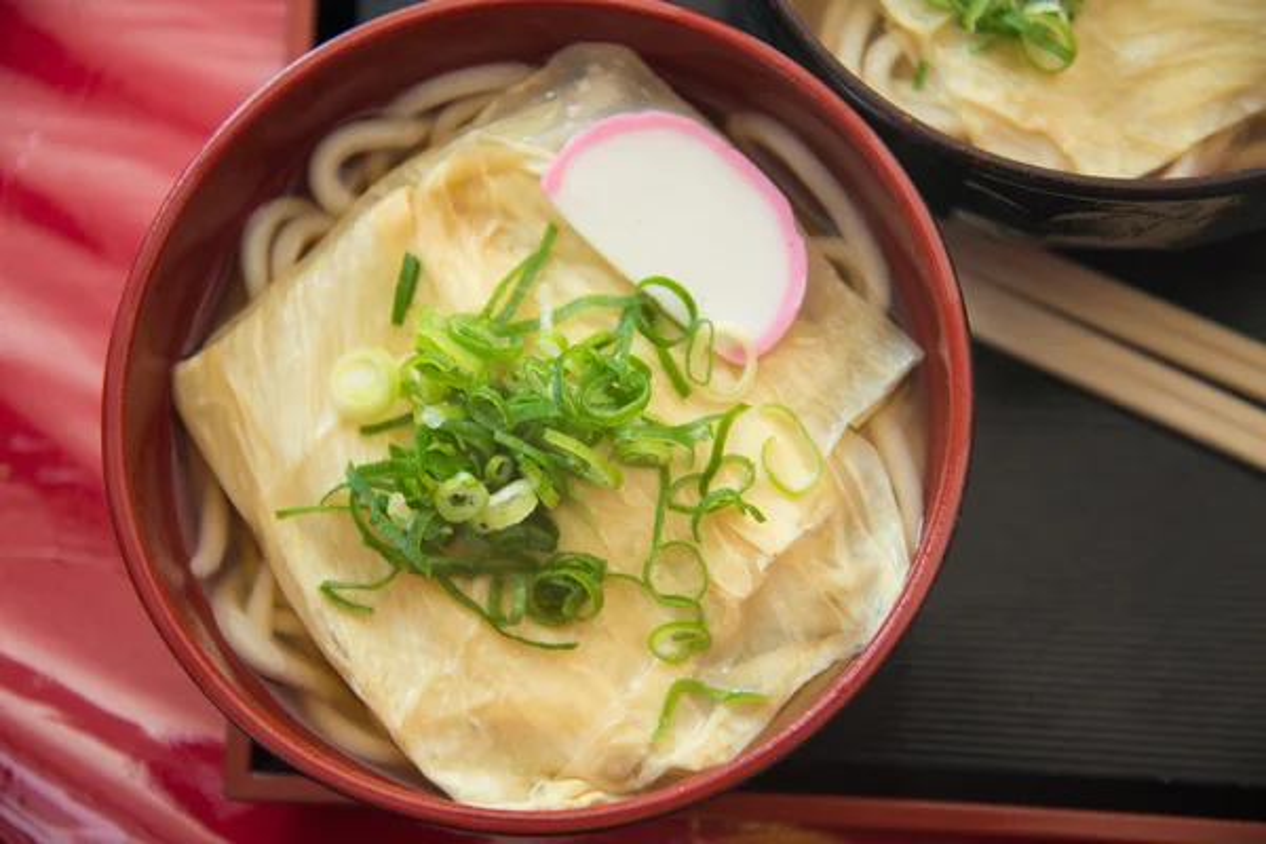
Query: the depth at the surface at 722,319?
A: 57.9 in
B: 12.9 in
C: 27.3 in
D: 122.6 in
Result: B
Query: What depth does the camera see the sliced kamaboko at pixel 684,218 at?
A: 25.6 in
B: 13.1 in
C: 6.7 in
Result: B
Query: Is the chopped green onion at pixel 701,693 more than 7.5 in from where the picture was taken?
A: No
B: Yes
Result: B
